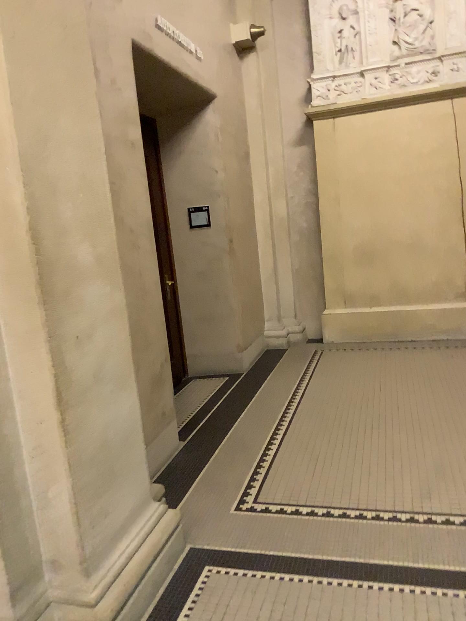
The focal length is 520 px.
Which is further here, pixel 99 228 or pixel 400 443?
pixel 400 443

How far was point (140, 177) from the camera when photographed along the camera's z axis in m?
3.32

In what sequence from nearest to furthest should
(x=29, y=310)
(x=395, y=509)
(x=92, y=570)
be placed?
(x=29, y=310) < (x=92, y=570) < (x=395, y=509)

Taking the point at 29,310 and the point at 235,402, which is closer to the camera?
the point at 29,310

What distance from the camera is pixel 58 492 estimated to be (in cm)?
181

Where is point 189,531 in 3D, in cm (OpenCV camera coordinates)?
(-22, 111, 257)

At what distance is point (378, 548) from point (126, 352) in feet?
4.64

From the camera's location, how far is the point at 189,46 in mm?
4223

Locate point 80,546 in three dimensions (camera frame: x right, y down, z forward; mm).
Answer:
(-551, 850, 1849)

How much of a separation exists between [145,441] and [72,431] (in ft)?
4.25

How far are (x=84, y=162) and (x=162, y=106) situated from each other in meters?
2.88

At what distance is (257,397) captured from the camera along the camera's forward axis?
14.5 ft

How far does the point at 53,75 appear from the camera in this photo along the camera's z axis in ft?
5.95

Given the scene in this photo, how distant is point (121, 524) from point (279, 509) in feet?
3.00

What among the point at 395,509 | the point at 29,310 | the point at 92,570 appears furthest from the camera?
the point at 395,509

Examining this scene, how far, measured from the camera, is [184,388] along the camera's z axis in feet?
15.8

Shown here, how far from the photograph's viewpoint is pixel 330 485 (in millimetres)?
2869

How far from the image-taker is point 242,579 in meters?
2.18

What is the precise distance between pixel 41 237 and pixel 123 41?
1975 mm

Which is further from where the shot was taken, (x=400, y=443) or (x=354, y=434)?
(x=354, y=434)

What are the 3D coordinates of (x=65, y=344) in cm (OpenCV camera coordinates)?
(-59, 13, 181)

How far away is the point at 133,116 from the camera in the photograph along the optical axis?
3.22 m

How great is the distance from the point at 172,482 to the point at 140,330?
3.03 feet
